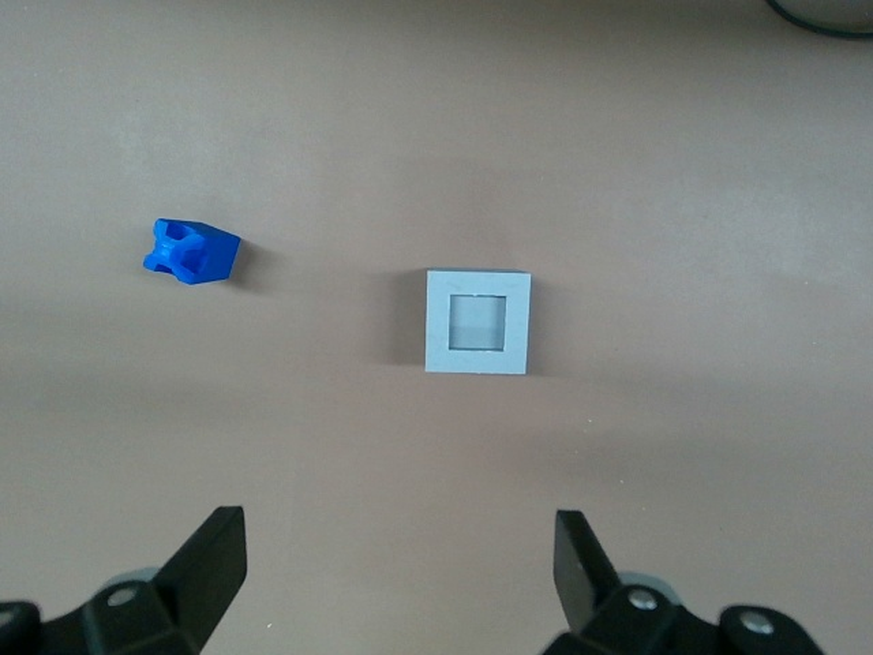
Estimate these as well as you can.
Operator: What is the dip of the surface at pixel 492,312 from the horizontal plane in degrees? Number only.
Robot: 10
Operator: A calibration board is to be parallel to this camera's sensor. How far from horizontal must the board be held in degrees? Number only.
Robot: 9
